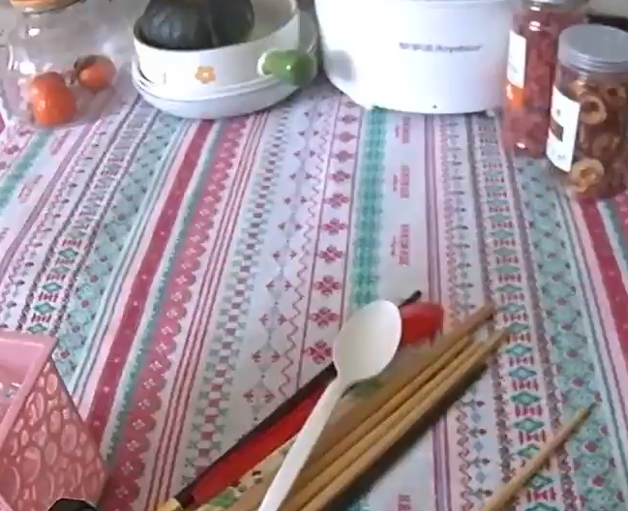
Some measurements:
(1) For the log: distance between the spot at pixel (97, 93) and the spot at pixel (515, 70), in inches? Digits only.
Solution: 16.3
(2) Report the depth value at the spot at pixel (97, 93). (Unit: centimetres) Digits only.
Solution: 69.4
